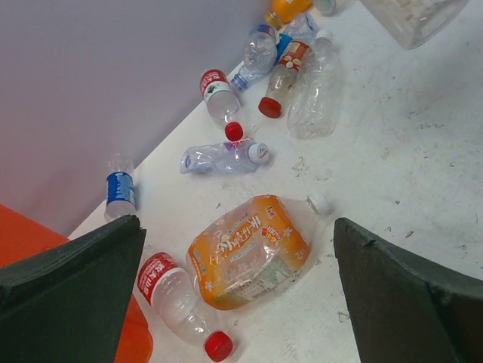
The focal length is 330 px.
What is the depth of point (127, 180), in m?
0.673
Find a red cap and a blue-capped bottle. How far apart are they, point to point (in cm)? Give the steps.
Red cap: pixel (219, 344), depth ≈ 38.5 cm
Blue-capped bottle: pixel (121, 196), depth ≈ 63.3 cm
Gap across the image ≈ 27.0 cm
Depth gap = 63.3 - 38.5 = 24.8 cm
Distance = √(gap across the image² + depth gap²) = √(27.0² + 24.8²) = 36.7 cm
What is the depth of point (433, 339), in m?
0.068
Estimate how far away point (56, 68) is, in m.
0.587
